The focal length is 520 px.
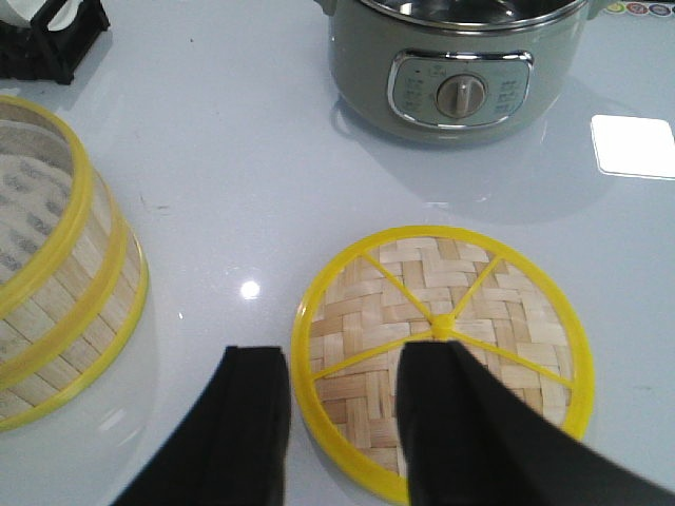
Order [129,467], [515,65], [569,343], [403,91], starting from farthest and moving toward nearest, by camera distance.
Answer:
[403,91], [515,65], [569,343], [129,467]

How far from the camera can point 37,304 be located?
314mm

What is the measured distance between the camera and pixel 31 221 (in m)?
0.365

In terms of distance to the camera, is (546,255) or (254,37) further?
(254,37)

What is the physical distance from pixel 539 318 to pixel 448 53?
221 mm

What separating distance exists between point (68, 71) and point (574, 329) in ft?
1.905

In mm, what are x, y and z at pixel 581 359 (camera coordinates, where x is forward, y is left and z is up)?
(375, -177, -85)

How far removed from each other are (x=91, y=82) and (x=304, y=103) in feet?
0.818

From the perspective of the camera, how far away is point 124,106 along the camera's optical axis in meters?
0.576

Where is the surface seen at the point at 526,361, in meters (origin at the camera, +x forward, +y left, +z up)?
(0.364, -0.134, -0.084)

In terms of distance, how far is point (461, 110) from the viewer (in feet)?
1.479

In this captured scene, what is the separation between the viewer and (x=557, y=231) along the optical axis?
0.467 m

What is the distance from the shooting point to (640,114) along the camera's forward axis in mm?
554

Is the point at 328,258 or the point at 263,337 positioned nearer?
the point at 263,337

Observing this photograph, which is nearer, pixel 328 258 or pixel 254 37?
pixel 328 258

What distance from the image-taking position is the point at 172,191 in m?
0.503

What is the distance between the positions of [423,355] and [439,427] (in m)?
0.022

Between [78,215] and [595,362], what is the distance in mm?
379

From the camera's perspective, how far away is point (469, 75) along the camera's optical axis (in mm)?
429

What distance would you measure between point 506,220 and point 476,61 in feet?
0.472

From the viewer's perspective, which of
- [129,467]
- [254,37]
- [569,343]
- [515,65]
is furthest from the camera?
[254,37]

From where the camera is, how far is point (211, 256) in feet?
1.500

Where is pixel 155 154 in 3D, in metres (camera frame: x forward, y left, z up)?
(0.532, 0.182, 0.088)
